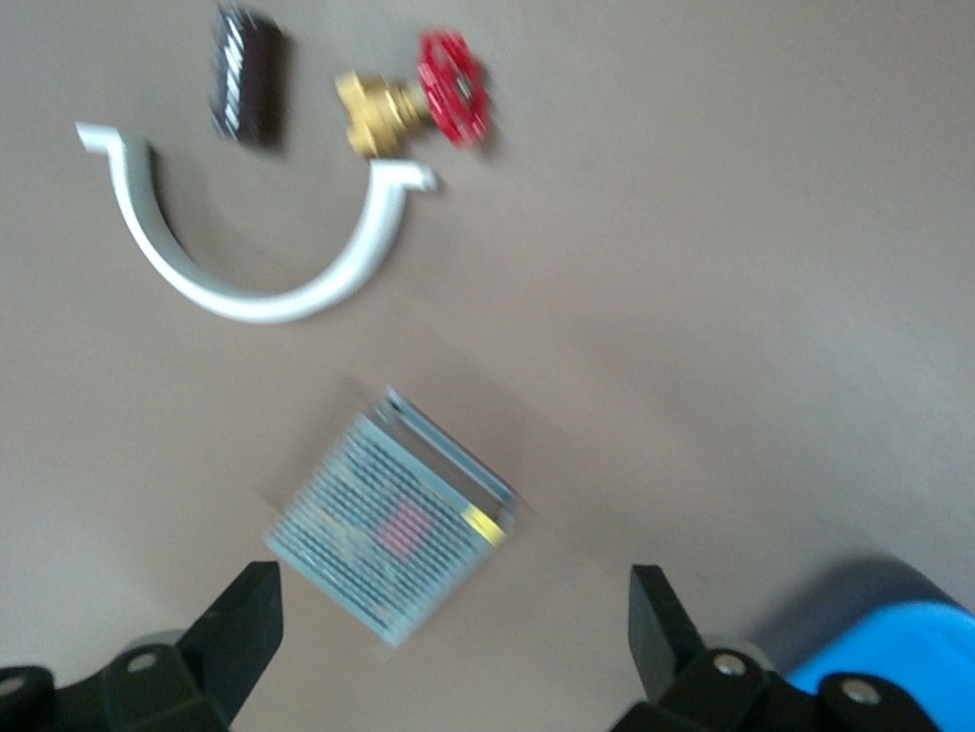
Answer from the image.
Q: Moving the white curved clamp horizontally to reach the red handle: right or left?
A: right
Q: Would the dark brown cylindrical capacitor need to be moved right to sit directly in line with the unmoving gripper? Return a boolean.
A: True
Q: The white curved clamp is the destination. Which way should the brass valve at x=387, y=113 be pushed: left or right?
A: left
